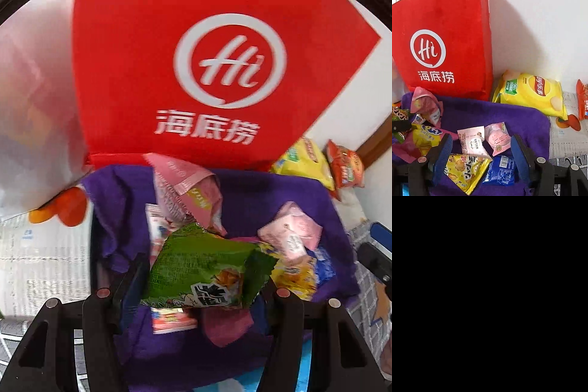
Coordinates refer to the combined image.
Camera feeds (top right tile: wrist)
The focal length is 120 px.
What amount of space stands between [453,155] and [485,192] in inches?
3.26

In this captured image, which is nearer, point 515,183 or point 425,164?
point 425,164

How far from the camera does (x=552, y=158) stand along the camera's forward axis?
19.1 cm

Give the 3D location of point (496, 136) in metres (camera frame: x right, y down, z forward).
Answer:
(0.013, 0.068, 0.210)

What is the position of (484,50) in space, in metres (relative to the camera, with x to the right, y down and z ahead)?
(-0.008, -0.075, 0.183)

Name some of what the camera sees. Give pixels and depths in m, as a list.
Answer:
- blue packet (502, 171): 0.168 m
- yellow chip bag (532, 91): 0.270 m
- red paper bag (444, 38): 0.172 m
- purple cloth (499, 113): 0.253 m
- yellow packet (467, 170): 0.155 m

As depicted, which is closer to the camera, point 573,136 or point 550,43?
point 573,136

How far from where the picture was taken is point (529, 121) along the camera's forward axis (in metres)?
0.23

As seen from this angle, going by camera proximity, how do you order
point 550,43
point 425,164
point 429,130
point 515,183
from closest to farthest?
point 425,164 → point 515,183 → point 429,130 → point 550,43

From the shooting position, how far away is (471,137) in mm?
210

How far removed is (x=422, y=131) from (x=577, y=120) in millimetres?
363

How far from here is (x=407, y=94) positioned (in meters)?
0.27

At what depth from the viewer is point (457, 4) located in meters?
0.13

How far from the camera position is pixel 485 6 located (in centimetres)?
15.3

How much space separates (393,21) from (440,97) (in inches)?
8.13

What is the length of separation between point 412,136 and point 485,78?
0.17 meters

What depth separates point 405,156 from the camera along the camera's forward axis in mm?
159

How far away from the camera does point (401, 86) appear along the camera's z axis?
287 mm
